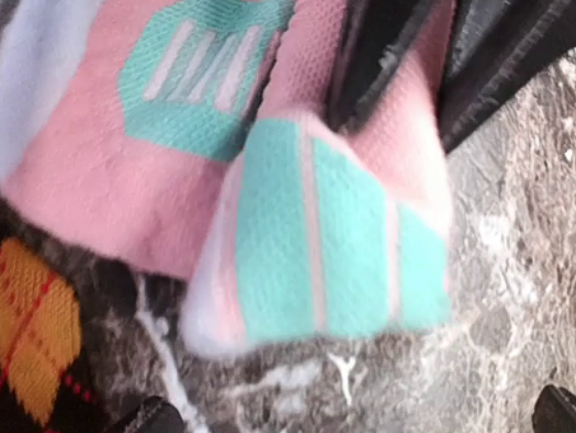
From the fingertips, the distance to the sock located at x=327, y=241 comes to 5.1 cm.
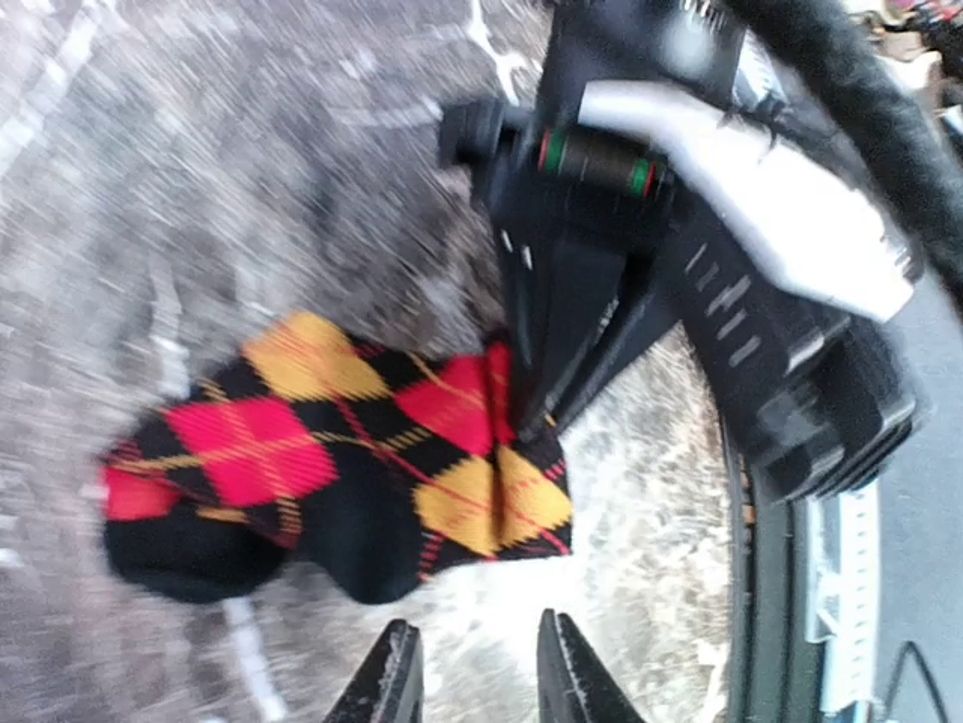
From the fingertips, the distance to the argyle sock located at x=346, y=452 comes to 8.5 cm.
